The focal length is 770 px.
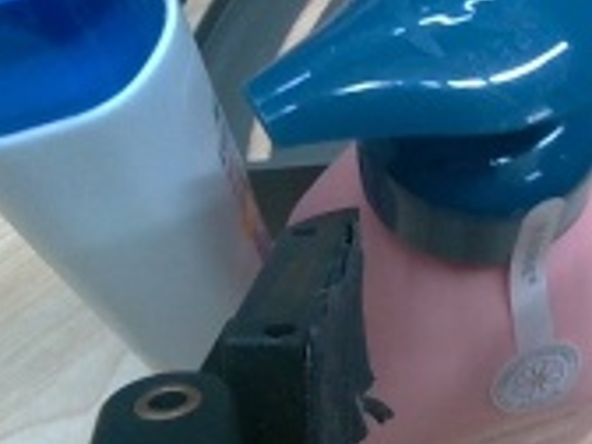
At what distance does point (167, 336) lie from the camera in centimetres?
13.8

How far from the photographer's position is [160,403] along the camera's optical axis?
76 mm

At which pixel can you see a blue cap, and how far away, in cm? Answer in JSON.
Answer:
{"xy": [22, 54], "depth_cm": 8.8}

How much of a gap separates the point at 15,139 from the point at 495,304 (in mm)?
72

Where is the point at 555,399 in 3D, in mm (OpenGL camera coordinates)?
(47, -33, -134)

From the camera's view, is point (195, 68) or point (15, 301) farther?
point (15, 301)

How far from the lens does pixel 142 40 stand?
0.097m

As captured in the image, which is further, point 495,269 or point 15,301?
point 15,301

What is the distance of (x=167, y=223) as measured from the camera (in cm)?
11.9

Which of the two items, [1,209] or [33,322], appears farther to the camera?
[33,322]

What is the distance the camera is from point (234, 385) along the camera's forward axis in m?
0.078

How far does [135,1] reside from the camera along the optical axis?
0.095m

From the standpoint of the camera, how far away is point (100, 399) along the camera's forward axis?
0.232 metres

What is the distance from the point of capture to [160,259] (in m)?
0.125

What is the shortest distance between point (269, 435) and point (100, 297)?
0.064 meters

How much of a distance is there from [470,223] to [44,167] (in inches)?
2.07

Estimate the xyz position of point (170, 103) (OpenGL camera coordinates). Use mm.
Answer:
(-16, 15, -104)
